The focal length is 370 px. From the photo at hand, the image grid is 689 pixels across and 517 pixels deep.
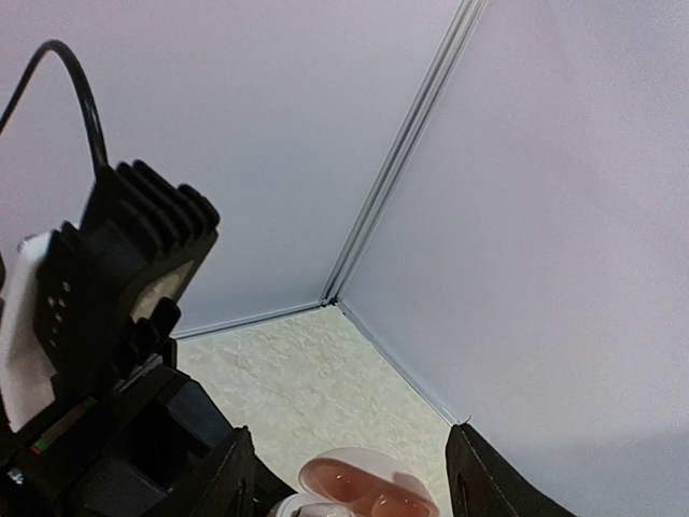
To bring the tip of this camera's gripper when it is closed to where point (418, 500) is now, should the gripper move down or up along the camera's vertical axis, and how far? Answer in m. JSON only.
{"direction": "down", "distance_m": 0.019}

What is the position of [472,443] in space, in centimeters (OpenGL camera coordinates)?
(3.0, -4.5, -7.7)

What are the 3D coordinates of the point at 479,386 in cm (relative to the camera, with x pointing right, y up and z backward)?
(25.4, -24.4, -63.7)

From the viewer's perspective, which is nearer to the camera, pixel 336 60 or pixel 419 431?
pixel 336 60

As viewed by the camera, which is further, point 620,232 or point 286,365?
point 286,365

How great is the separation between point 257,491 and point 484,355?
0.609 meters

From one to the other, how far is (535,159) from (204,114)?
0.507 meters

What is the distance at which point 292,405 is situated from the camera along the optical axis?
553 millimetres

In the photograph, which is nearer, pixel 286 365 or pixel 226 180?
pixel 226 180

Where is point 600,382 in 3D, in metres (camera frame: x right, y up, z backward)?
(0.419, -0.207, -0.480)

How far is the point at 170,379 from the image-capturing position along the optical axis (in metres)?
0.115

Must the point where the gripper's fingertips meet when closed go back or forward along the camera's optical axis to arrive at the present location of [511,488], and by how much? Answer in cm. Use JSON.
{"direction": "back", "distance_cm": 3.5}

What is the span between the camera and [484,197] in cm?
60.7

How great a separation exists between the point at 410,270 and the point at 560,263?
11.73 inches

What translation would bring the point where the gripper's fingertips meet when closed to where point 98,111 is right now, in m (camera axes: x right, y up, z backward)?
(-0.276, 0.215, -0.229)

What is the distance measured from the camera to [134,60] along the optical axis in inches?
12.40

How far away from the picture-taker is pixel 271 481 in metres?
0.105

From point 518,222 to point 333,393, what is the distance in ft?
1.412

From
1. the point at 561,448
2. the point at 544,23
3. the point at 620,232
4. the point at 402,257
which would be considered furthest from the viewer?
the point at 402,257

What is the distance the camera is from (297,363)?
634mm

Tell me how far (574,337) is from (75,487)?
63.5 cm

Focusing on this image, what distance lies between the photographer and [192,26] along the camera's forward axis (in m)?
0.332

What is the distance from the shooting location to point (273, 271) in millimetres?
700

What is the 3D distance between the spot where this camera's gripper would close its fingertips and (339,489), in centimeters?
1.7

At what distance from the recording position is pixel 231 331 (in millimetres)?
631

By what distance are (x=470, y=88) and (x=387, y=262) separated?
387 mm

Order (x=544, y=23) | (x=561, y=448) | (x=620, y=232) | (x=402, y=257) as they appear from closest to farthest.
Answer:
(x=620, y=232) < (x=544, y=23) < (x=561, y=448) < (x=402, y=257)
